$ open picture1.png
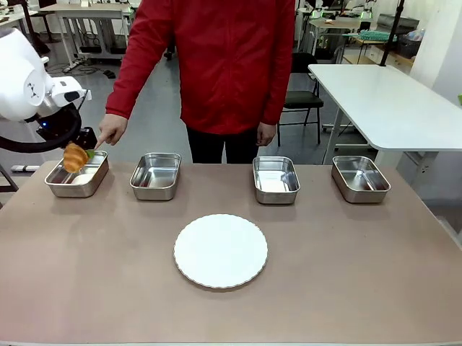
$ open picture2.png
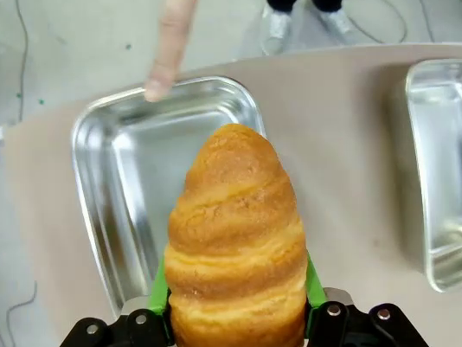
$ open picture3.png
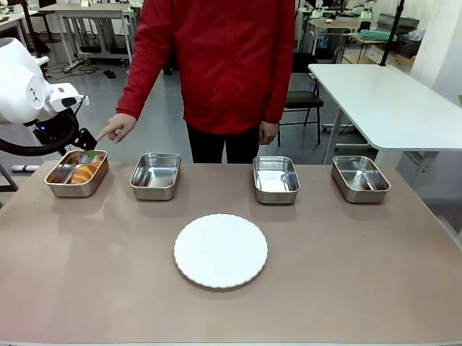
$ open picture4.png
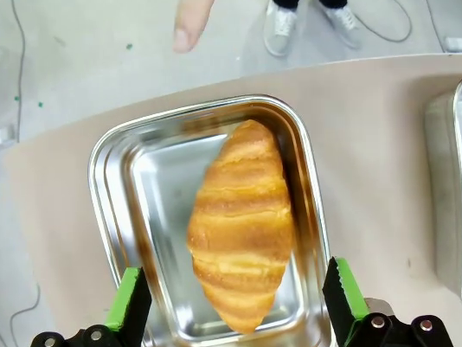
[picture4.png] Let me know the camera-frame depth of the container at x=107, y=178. around 0.18 m
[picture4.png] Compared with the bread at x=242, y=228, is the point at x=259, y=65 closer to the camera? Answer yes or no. no
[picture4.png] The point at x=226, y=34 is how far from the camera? around 1.09 m
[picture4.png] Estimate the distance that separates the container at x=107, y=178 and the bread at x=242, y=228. around 0.09 m
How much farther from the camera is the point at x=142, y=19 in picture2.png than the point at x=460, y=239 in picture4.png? 0.93 m
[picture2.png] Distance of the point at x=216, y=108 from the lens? around 0.23 m
